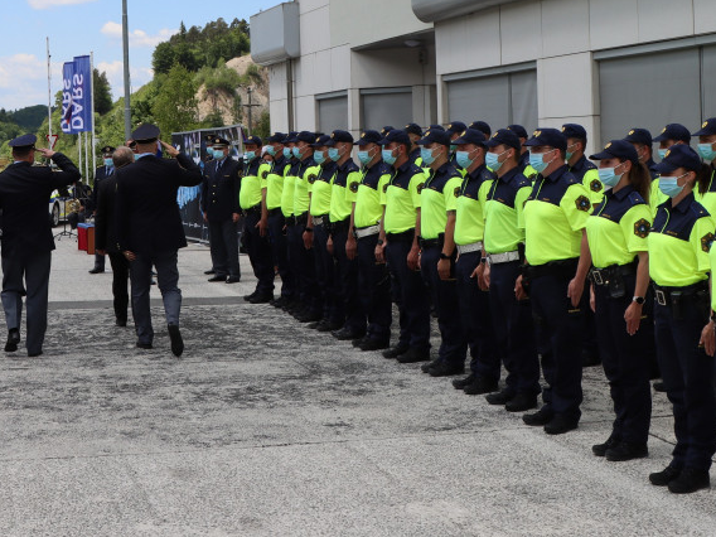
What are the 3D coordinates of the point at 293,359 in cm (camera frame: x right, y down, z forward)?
(-57, 80, 1152)

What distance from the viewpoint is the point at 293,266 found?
14.5 m

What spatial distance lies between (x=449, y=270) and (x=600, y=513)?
3.93m

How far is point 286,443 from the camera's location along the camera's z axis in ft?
26.9

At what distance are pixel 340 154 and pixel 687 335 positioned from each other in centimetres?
635

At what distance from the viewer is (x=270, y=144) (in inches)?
600

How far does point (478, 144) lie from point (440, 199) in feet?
2.98

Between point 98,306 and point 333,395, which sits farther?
point 98,306

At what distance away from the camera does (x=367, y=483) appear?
712cm

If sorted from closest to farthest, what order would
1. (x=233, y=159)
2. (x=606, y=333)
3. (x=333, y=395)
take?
(x=606, y=333)
(x=333, y=395)
(x=233, y=159)

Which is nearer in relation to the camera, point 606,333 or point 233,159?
point 606,333

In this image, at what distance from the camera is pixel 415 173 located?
36.7 feet

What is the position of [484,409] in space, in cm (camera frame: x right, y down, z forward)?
(89, 99, 921)

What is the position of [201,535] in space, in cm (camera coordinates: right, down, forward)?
(-73, 124, 617)

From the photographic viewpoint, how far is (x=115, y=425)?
28.9 ft

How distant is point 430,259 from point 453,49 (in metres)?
11.2

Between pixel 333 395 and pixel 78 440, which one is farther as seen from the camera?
pixel 333 395

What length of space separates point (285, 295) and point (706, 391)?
8923 millimetres

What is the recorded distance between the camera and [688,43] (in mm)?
15103

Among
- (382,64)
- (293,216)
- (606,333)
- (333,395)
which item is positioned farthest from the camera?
(382,64)

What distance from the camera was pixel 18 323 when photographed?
1200 centimetres

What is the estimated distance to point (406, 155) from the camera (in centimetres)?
1131

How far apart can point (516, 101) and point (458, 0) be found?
1924mm
